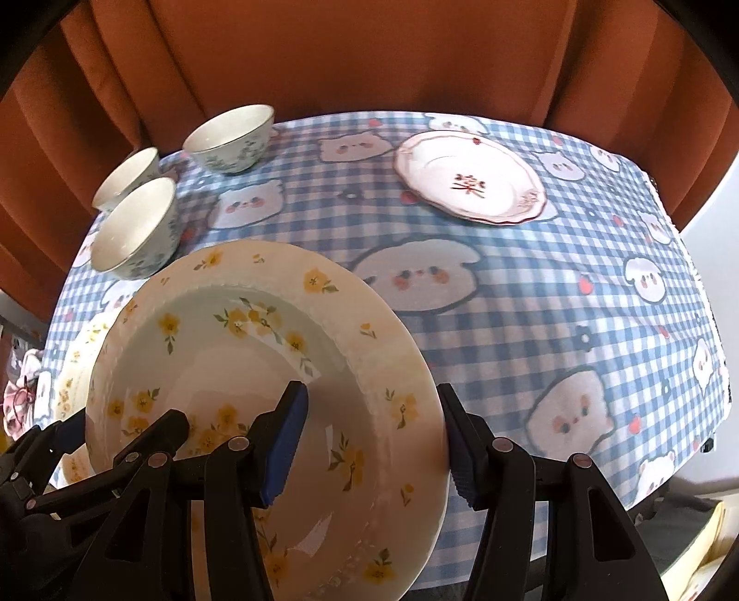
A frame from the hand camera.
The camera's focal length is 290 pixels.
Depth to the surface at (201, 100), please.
roughly 30.8 cm
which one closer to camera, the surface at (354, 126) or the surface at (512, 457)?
the surface at (512, 457)
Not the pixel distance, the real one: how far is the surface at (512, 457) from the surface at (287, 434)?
roughly 7.0 cm
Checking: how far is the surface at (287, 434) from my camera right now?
roughly 8.5 cm
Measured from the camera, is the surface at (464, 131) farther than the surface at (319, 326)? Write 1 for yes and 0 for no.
1
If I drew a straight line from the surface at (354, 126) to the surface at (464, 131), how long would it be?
roughly 17.9 cm
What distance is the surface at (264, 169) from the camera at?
roughly 33.1 cm
